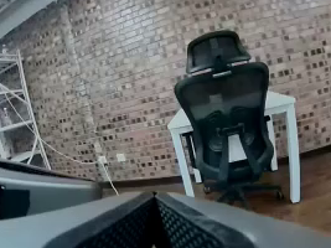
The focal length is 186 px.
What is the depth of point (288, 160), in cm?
151.7
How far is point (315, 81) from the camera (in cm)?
138.1
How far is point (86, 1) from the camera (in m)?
1.834
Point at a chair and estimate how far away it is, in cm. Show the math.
Position in the image: (226, 117)
Endpoints: (187, 119), (265, 112)
Size in pixels = sqrt((265 - 187)^2 + (119 - 112)^2) = 78 px
Actual size ≈ 45.4 cm
Depth = focal length * actual size / size in pixels = 186 * 45.4 / 78 = 108.3 cm
